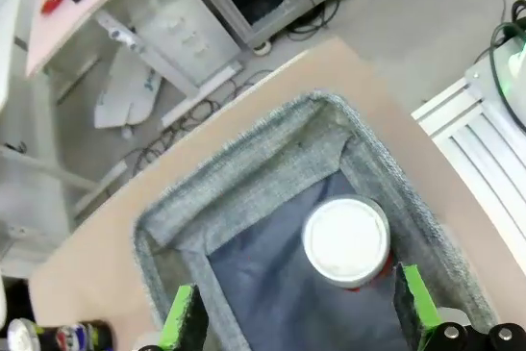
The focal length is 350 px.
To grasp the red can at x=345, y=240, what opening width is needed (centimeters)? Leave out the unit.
5
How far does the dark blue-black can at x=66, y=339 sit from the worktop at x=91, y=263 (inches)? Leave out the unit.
5
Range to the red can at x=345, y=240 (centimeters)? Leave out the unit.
19
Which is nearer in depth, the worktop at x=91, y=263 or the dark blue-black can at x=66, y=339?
dark blue-black can
